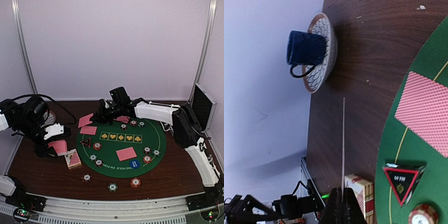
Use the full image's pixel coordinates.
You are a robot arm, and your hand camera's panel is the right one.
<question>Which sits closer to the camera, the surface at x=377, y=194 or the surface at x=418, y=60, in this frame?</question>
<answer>I'd say the surface at x=418, y=60.</answer>
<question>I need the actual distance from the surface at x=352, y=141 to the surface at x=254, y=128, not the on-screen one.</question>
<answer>That's roughly 0.41 m.</answer>
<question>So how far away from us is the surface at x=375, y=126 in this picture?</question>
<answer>Its depth is about 0.24 m.</answer>
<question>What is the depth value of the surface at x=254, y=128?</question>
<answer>The depth is 0.54 m.</answer>
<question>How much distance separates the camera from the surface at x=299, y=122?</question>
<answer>The depth is 0.60 m.</answer>
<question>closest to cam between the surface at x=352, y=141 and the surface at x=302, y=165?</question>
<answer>Looks like the surface at x=352, y=141.</answer>
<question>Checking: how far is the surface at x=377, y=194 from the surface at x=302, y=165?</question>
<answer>About 0.50 m.</answer>
